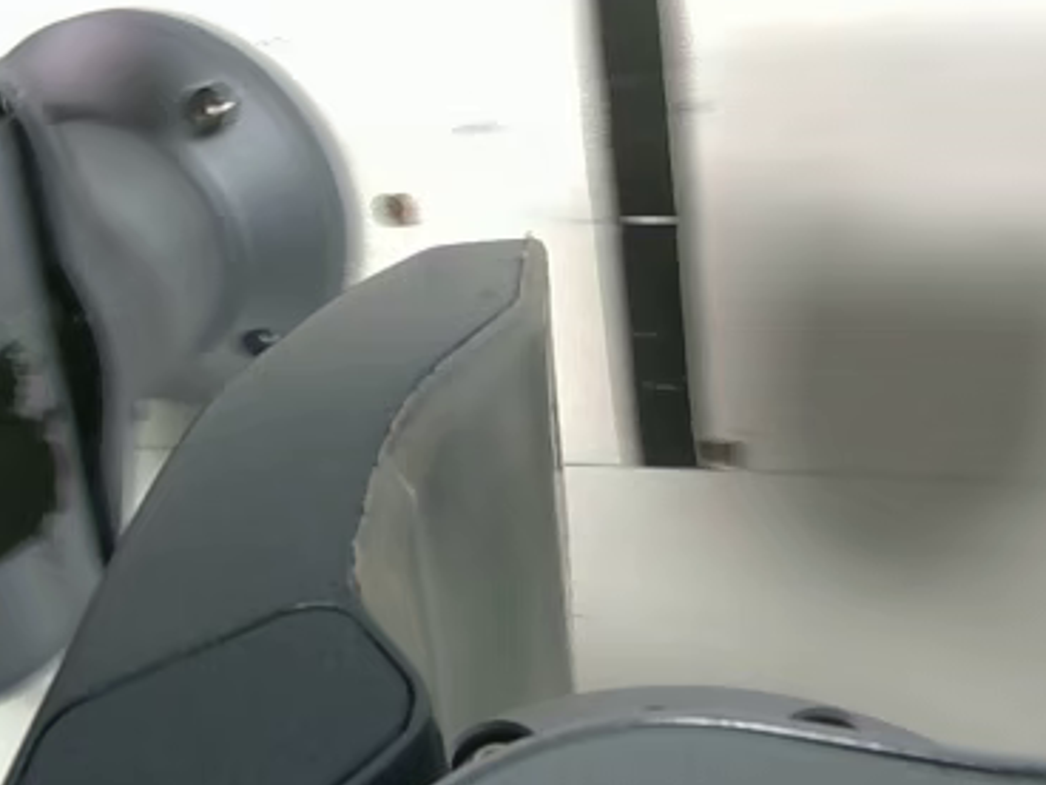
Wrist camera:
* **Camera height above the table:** 24.6 cm
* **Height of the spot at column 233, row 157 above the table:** 1.8 cm
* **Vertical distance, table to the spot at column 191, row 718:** 20.2 cm
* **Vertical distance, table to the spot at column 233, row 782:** 20.6 cm
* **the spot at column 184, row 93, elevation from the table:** 1.7 cm
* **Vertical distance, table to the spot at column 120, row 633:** 19.6 cm
